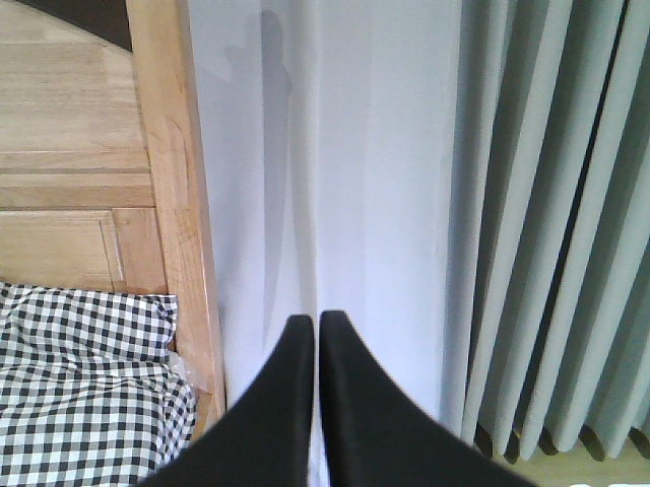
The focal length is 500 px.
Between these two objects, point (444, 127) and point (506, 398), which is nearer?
point (444, 127)

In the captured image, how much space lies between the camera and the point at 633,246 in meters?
0.977

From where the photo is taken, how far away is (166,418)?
0.685 meters

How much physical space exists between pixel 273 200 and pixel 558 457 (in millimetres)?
973

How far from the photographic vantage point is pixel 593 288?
1.049m

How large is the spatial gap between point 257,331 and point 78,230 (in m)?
0.350

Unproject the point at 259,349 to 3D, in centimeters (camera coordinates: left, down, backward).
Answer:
(10.0, 23.4, -92.2)

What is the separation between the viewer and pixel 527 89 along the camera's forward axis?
2.781 ft

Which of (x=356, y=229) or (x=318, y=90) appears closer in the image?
(x=318, y=90)

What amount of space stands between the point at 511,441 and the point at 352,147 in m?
0.893

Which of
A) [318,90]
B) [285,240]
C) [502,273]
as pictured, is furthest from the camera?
[502,273]

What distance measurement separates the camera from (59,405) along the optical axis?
2.079 ft

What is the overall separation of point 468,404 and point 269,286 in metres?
0.563

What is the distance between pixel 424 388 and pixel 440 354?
72 millimetres

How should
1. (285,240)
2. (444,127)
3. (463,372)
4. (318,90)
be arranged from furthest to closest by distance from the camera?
(463,372) → (285,240) → (444,127) → (318,90)

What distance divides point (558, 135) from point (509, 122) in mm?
95

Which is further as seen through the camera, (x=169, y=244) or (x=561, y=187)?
(x=561, y=187)

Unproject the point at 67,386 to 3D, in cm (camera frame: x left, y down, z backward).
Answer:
(32.4, 21.6, -66.6)

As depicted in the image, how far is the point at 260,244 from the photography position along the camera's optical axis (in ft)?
2.897

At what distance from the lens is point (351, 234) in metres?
0.846

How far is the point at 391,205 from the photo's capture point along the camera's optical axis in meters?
0.837

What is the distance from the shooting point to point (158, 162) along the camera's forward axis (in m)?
0.697

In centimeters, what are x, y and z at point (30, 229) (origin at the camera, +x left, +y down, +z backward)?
(41.9, 1.1, -75.0)
